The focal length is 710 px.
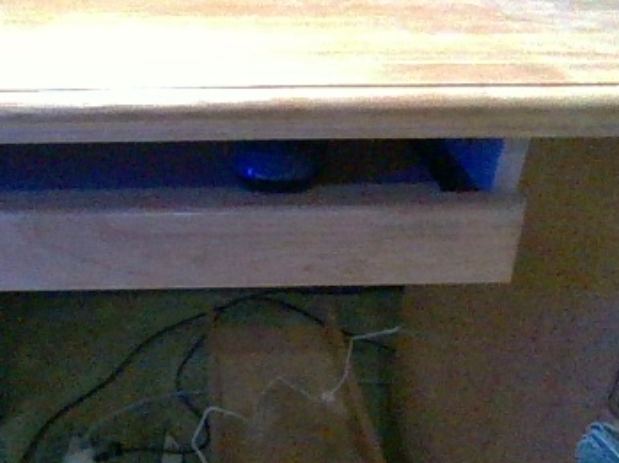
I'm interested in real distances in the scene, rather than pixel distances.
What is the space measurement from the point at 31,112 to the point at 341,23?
236 millimetres

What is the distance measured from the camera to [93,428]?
1.260m

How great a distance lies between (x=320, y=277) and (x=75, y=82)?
0.158 meters

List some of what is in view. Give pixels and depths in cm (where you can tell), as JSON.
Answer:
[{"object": "low wooden cart", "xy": [289, 410]}, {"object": "mouse", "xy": [279, 169], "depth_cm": 36.5}, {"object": "pull-out shelf", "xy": [86, 240], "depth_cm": 34.3}]

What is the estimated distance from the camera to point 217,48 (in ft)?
1.377

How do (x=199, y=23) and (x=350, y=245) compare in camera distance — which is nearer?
(x=350, y=245)

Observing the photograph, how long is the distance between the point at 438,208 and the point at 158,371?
117.1 centimetres

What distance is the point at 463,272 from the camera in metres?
0.376

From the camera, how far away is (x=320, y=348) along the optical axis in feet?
4.504

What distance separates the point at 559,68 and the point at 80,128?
24.5 cm

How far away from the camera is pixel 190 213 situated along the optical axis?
0.347 metres

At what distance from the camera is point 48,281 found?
350 millimetres

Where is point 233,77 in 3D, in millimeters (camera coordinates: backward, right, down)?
(-363, -39, -78)

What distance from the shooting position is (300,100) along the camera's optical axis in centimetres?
33.7

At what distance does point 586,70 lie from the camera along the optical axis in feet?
1.263

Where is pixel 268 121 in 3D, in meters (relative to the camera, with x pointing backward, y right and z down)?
(-0.338, -0.020, -0.051)

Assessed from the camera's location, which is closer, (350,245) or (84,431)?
(350,245)
